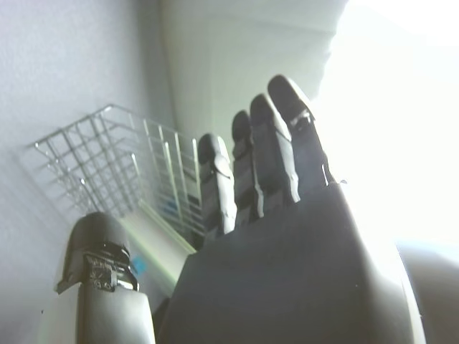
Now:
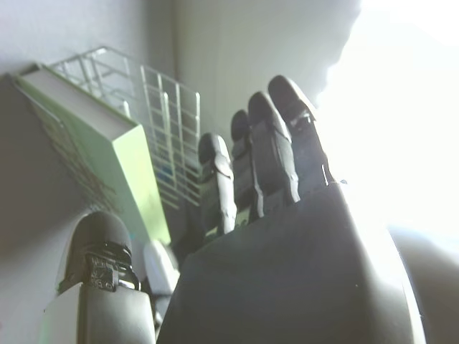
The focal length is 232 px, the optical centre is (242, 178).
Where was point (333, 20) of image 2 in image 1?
[310, 64]
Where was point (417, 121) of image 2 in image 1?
[400, 143]
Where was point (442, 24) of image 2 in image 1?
[407, 59]
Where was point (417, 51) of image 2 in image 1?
[388, 84]
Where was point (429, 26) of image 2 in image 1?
[395, 63]
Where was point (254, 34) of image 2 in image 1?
[242, 80]
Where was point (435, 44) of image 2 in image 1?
[403, 76]
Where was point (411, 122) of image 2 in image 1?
[394, 145]
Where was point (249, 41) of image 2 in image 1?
[238, 87]
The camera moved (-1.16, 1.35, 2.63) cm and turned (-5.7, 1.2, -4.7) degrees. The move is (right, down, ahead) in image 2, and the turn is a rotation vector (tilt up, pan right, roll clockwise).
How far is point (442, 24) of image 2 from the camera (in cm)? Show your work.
Match in image 1: (407, 59)
Lens distortion: too large to triangulate
Depth by eye ~ 26.4 cm
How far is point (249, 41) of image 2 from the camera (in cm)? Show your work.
Match in image 1: (238, 87)
Lens distortion: small
Without the rotation = (238, 87) rotated by (5.7, -1.2, 4.7) degrees = (242, 59)
Parallax in y = 59 - 41 = 18 px
Pixels from centre = 59 - 178 = -119 px
Depth = (focal length * move down - pixels from centre * move ahead) / parallax = (232 * 1.35 - (-119) * 2.63) / 18 = (313.2 - (-312.97)) / 18 = 626.17 / 18 = 34.8 cm
